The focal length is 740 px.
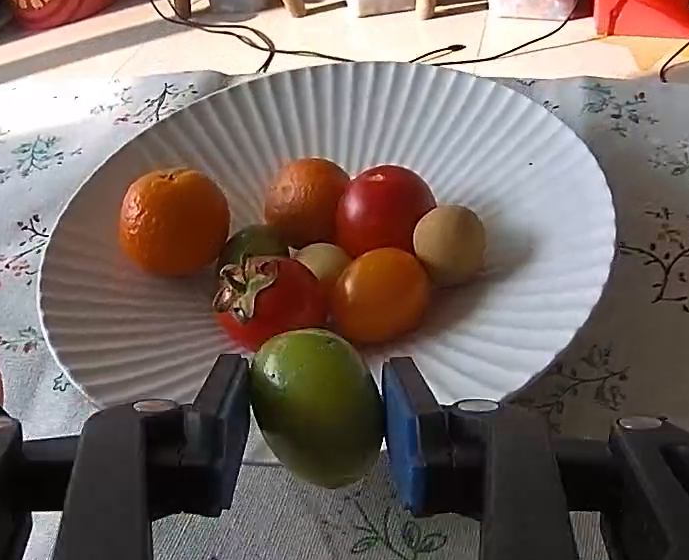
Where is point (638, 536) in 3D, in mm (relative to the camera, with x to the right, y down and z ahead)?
(33, 29, 76)

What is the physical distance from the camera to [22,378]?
0.898 feet

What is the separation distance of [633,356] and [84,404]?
0.195 meters

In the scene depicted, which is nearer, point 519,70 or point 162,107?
point 162,107

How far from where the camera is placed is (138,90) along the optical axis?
425 millimetres

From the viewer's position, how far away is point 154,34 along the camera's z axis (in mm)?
1245

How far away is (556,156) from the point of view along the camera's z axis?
277 millimetres

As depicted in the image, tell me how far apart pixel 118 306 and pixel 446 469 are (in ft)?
0.634

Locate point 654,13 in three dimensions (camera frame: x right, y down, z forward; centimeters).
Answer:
(47.8, -39.5, 101.5)

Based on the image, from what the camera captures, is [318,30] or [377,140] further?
[318,30]

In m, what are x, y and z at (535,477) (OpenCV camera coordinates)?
(0.021, 0.022, 0.079)

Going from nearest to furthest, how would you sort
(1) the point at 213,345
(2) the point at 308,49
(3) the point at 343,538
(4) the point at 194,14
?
(3) the point at 343,538 → (1) the point at 213,345 → (2) the point at 308,49 → (4) the point at 194,14

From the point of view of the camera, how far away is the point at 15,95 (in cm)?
45.2

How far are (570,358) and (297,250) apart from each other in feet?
0.365

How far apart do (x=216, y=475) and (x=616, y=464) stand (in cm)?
5.1

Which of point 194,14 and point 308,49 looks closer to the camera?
point 308,49

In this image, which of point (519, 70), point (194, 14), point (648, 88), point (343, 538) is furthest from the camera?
point (194, 14)

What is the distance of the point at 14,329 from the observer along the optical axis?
0.975ft

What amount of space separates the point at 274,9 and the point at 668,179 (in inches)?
42.38

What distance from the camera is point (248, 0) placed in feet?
4.050

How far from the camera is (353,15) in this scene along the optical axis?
1.203 meters

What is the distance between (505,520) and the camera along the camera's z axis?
0.072 metres

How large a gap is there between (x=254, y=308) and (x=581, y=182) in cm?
12.6
